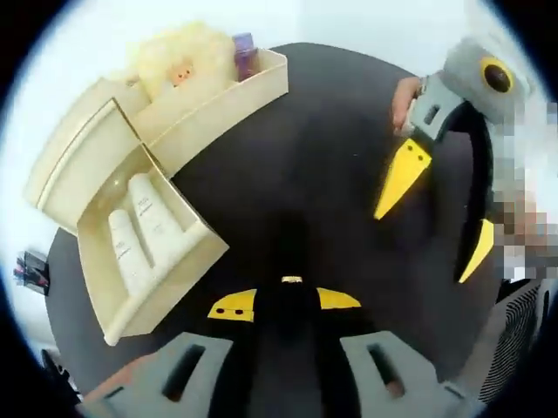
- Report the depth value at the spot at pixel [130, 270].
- 11.7cm
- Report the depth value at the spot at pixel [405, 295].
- 11.1cm
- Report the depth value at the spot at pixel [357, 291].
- 11.9cm
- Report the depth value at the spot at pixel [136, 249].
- 13.0cm
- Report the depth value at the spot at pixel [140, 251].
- 13.3cm
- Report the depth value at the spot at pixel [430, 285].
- 11.0cm
